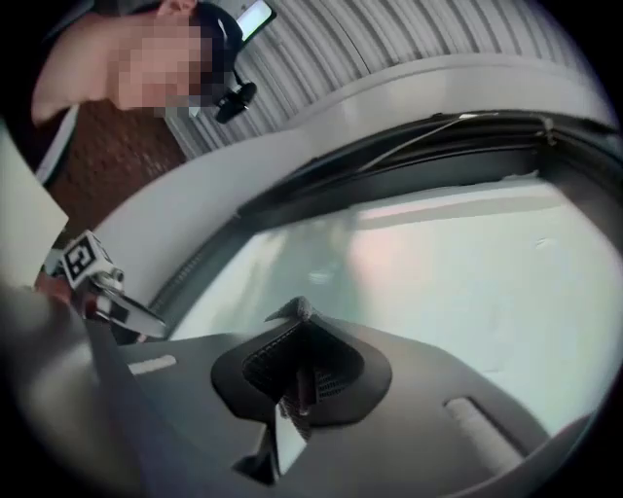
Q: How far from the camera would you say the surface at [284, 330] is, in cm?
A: 8.6 cm
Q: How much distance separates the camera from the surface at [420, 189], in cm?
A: 22.3 cm
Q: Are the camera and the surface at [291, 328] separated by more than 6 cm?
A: Yes
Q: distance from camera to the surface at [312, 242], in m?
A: 0.285 m
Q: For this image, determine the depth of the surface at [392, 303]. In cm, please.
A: 12.6 cm
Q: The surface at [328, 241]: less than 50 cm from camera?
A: Yes
